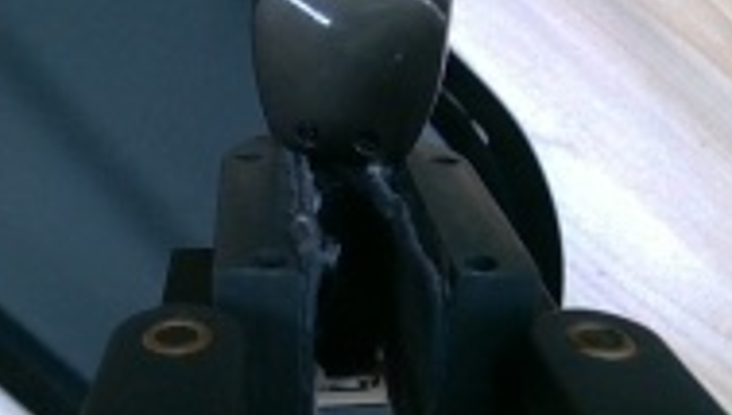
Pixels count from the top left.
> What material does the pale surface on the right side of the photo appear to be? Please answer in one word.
Wood
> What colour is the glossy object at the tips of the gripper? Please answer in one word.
Grey
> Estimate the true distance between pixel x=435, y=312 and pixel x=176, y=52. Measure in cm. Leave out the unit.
19.6
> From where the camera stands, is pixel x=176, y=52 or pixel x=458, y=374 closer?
pixel x=458, y=374
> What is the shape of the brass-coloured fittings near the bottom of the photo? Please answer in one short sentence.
The brass-coloured fittings are ring-shaped.
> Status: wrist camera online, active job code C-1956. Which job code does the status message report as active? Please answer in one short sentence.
The active job code is C-1956.
